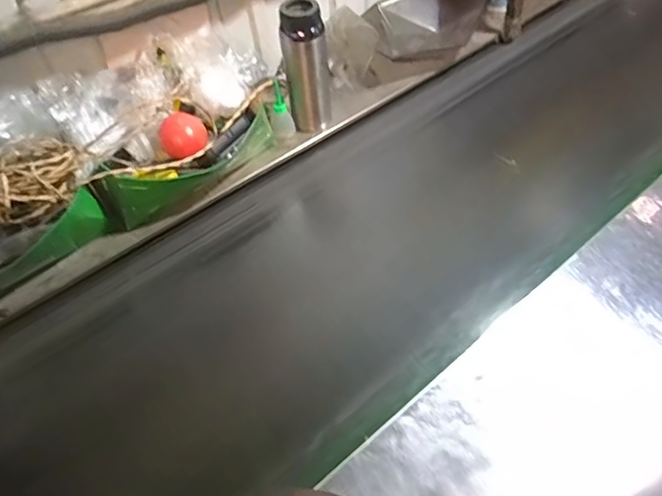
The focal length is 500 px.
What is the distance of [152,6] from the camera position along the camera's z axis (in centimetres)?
80.1

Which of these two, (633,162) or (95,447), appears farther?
(633,162)

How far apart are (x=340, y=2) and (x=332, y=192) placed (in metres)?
0.433

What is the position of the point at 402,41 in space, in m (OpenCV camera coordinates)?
(0.165, -0.474, 1.147)

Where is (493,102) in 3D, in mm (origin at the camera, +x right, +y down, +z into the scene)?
(386, -345, 1187)

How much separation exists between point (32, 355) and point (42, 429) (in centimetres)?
8.6

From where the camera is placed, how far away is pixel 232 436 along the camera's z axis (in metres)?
0.661

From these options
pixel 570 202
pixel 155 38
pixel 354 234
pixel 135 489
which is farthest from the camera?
pixel 570 202

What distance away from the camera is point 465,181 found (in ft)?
3.847

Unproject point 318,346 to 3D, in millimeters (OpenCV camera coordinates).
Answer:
(-20, 150, 765)

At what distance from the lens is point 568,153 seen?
3.784ft

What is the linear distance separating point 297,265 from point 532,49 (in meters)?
0.800

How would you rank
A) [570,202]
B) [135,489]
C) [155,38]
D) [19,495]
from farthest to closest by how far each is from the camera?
[570,202] > [155,38] > [135,489] > [19,495]

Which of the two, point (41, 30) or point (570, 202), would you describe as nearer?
point (41, 30)

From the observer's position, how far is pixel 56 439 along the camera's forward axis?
1.833 feet

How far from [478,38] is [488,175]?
30.8 centimetres

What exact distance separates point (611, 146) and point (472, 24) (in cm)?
42.0

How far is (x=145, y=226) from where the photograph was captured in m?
0.854

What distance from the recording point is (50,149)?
75.8 centimetres

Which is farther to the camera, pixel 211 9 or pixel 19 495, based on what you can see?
pixel 211 9

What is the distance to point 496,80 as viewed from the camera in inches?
46.33

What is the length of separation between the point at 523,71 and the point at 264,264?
0.794 m

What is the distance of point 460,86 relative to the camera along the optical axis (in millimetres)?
1153
